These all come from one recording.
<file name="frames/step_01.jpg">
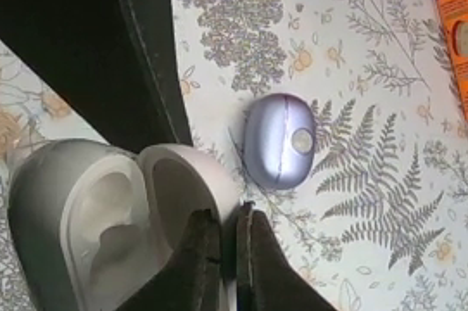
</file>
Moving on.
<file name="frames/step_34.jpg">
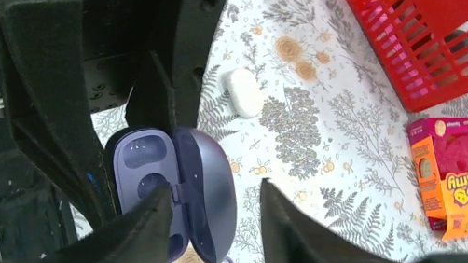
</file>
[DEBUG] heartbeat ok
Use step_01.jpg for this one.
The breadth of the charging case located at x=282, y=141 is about five centimetres.
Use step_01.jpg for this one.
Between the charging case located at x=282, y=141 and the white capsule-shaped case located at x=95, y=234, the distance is thirty centimetres.
